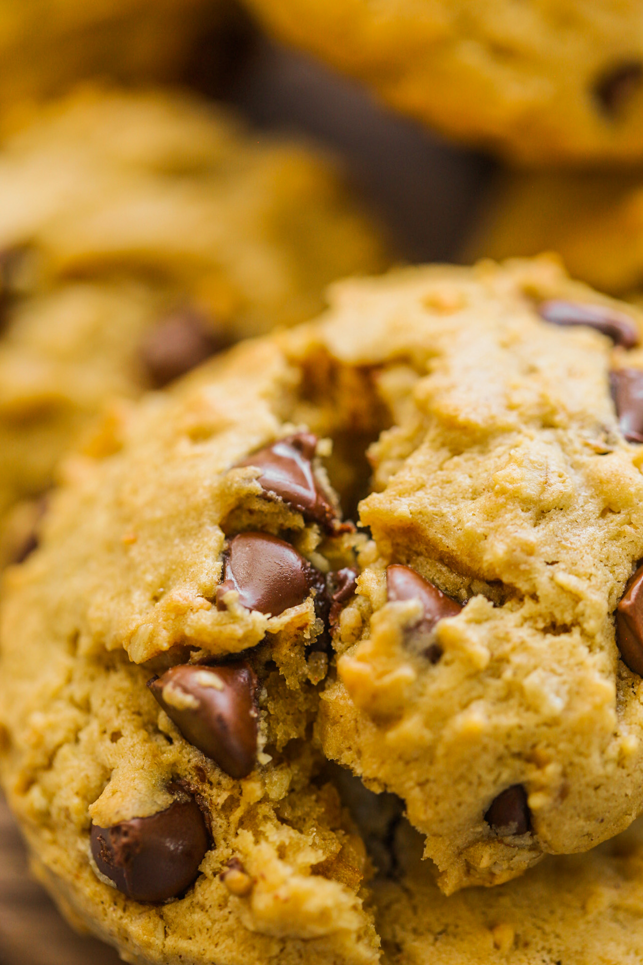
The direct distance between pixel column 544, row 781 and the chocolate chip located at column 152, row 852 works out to 3.6 centimetres.
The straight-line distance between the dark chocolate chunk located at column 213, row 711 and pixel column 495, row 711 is 2.5 centimetres.
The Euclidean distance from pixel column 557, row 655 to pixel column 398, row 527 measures 2.0 centimetres.
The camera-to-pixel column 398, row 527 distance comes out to 12.2 centimetres.
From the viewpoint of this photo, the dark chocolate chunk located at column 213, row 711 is 11.4 centimetres away.
